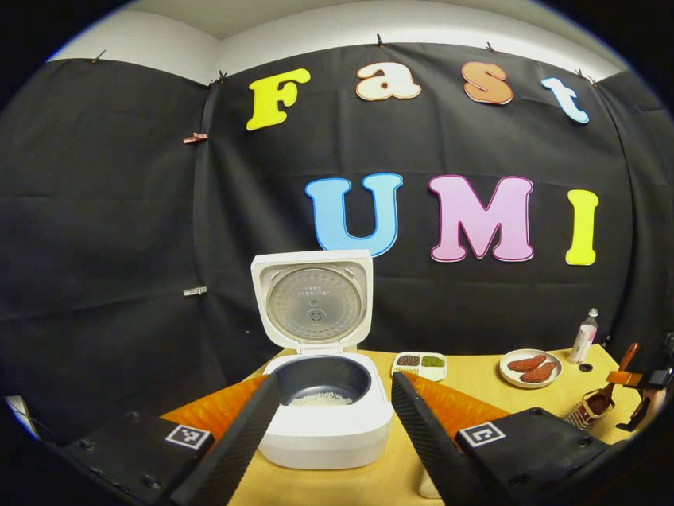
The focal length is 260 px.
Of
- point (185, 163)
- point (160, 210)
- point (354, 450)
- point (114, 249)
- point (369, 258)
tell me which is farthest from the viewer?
point (185, 163)

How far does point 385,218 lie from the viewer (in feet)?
2.69

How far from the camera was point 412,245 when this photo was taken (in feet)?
2.62

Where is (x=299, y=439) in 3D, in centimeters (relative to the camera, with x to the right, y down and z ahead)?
(-5.0, 29.1, 25.8)

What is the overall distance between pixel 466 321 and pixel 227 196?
105.2cm

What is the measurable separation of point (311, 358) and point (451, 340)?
533 millimetres

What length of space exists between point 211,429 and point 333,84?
1.10 meters

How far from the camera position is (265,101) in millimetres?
872

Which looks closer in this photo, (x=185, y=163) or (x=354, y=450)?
(x=354, y=450)

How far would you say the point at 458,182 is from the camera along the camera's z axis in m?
0.72

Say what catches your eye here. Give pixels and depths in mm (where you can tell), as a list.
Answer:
- white rice cooker [325,430]: 265 mm
- wire chopstick holder [594,406]
- dark pot [320,383]: 526 mm

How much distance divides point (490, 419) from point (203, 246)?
1097 millimetres

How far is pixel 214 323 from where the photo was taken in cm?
98.8

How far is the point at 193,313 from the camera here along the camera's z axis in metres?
0.91

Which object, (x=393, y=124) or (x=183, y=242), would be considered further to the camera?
(x=183, y=242)

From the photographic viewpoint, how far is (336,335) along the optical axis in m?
0.55

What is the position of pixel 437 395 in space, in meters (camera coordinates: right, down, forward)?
(0.053, 0.082, 0.104)

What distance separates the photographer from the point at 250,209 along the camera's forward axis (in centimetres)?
93.3
